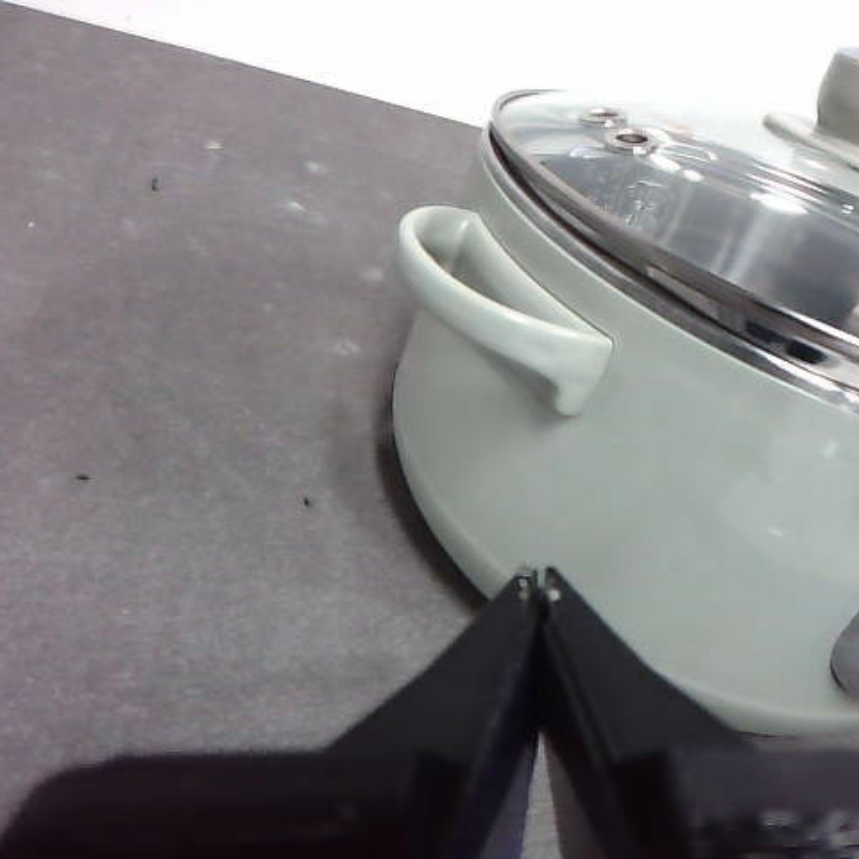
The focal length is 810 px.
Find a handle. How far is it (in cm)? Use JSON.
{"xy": [543, 339], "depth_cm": 19.5}
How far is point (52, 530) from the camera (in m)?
0.252
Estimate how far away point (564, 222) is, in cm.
21.4
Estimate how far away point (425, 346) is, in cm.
27.4
